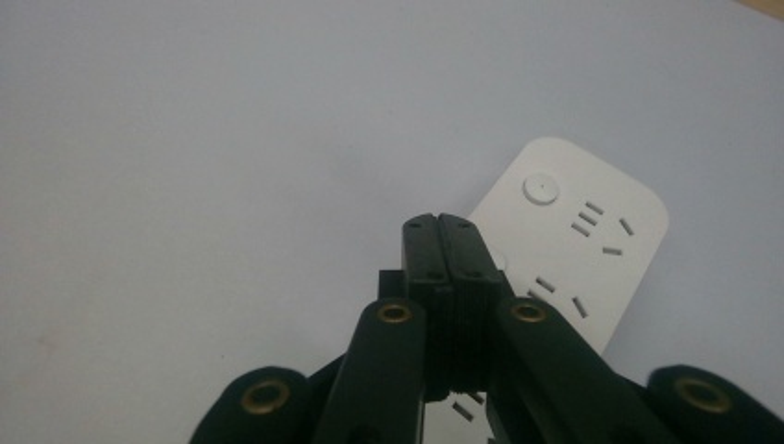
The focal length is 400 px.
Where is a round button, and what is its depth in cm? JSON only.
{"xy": [540, 185], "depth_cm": 16.3}
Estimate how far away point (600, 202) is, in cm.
16.2
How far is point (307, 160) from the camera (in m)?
0.20
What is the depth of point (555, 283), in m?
0.15
